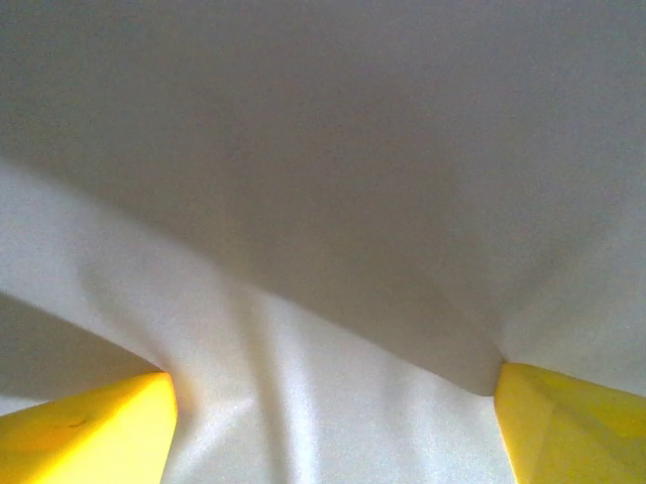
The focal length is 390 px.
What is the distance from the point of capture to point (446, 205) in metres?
0.07

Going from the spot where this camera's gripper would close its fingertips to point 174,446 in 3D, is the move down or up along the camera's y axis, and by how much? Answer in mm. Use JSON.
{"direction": "down", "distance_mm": 19}

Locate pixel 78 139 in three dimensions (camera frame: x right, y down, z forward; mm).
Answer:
(-43, -18, 68)

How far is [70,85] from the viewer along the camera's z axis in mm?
64

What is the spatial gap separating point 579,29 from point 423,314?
2.23 inches

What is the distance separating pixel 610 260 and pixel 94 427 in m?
0.10

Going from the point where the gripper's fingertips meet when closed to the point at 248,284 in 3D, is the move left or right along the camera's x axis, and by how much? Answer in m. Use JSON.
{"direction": "left", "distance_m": 0.018}

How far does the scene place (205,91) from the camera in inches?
2.54

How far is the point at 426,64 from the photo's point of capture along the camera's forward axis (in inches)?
2.46

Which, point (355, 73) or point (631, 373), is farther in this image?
point (631, 373)

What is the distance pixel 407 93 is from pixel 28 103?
0.06 m

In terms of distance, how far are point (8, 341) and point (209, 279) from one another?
51mm

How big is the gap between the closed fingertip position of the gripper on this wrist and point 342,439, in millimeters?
18

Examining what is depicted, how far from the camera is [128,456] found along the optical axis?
75 millimetres

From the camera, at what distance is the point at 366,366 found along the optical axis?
90mm

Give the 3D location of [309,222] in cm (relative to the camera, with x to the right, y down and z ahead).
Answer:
(-0.3, -0.4, 7.5)

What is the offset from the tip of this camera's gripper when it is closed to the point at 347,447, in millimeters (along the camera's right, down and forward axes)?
(4, 19, 9)

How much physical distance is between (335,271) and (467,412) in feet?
0.17

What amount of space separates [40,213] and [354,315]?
0.213ft

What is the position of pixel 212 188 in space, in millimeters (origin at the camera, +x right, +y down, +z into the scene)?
(-21, -10, 72)

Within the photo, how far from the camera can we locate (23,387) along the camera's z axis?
0.09 metres

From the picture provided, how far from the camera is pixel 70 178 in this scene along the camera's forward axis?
71mm

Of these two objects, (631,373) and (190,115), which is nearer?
(190,115)

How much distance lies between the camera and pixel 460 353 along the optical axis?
8.8 centimetres
